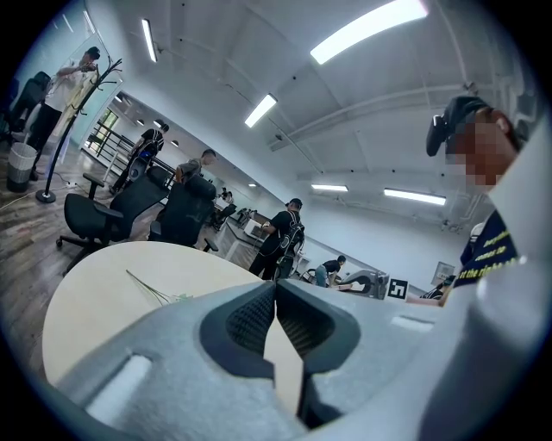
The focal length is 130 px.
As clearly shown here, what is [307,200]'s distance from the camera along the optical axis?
18.070ft

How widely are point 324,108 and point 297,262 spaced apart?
4560 millimetres

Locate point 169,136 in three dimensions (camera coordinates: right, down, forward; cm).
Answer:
(-461.4, -349.0, 417.0)

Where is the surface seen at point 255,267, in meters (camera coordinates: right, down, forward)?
(-0.282, 0.712, 1.738)

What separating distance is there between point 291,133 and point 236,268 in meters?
3.392

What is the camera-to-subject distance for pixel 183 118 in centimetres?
268.1

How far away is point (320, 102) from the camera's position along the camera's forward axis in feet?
6.535

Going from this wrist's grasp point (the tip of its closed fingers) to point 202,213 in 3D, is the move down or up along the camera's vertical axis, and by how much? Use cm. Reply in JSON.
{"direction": "up", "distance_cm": 9.1}

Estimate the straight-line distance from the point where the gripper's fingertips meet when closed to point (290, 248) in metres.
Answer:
1.675

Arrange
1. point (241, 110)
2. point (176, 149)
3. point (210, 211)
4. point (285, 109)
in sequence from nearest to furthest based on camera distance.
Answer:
point (210, 211)
point (285, 109)
point (241, 110)
point (176, 149)

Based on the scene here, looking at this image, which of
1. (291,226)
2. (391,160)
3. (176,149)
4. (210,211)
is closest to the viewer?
(210,211)

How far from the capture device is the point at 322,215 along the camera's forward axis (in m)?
4.983

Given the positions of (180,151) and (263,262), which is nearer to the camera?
(263,262)

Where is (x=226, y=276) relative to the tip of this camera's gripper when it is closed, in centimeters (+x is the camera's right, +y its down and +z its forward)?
(-27.7, 27.1, 53.9)

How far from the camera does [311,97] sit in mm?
1993

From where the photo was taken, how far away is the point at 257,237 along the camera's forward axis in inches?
86.99

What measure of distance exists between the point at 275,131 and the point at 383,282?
4.161 meters

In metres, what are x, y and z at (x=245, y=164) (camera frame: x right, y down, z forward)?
(-0.971, -1.653, 3.930)

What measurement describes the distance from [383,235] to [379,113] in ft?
10.482

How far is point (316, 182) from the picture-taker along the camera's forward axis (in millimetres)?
4464

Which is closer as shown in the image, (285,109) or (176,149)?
(285,109)

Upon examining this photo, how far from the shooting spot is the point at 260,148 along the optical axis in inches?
159.19

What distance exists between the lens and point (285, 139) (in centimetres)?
346.0

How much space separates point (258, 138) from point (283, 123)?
1.160 metres

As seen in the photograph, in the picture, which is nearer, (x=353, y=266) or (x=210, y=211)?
(x=210, y=211)

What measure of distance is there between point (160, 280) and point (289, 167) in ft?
16.275

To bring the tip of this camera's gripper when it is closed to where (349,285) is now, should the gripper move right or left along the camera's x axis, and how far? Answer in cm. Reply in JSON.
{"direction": "right", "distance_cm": 21.3}
